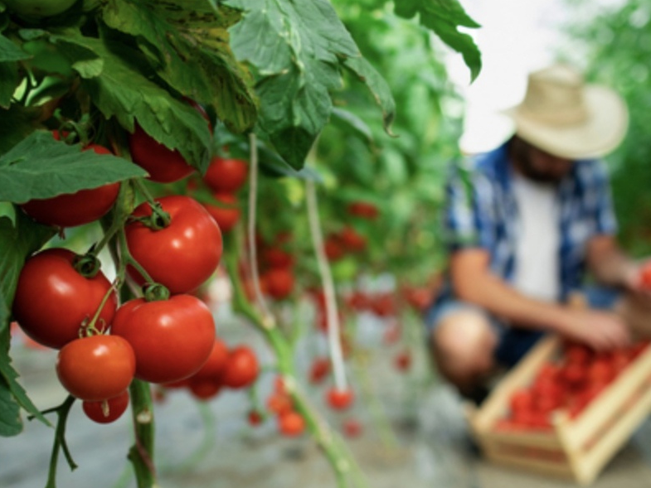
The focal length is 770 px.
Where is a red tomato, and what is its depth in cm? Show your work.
Location: (59, 298)
Endpoints: (16, 289), (114, 310)
Size in pixels = √((114 − 16)² + (310 − 289)²) = 100 px
Real size ≈ 8.6 cm
Depth = focal length × real size ÷ size in pixels = 770 × 8.6 ÷ 100 = 66.2 cm
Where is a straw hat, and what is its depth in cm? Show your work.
Location: (569, 114)
Endpoints: (505, 110), (624, 131)
Size in pixels = √((624 − 505)² + (131 − 110)²) = 121 px
Real size ≈ 28.4 cm
Depth = focal length × real size ÷ size in pixels = 770 × 28.4 ÷ 121 = 180.7 cm
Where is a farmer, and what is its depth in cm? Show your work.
Location: (540, 239)
Endpoints: (478, 401), (580, 76)
Size in pixels = √((580 − 478)² + (401 − 76)²) = 341 px
Real size ≈ 82.0 cm
Depth = focal length × real size ÷ size in pixels = 770 × 82.0 ÷ 341 = 185.2 cm
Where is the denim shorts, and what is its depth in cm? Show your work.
Location: (507, 332)
Endpoints: (426, 326), (612, 306)
Size in pixels = √((612 − 426)² + (326 − 306)²) = 187 px
Real size ≈ 47.8 cm
Depth = focal length × real size ÷ size in pixels = 770 × 47.8 ÷ 187 = 196.8 cm
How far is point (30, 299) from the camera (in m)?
0.652
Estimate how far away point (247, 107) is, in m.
0.690
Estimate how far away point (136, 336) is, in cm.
65.6
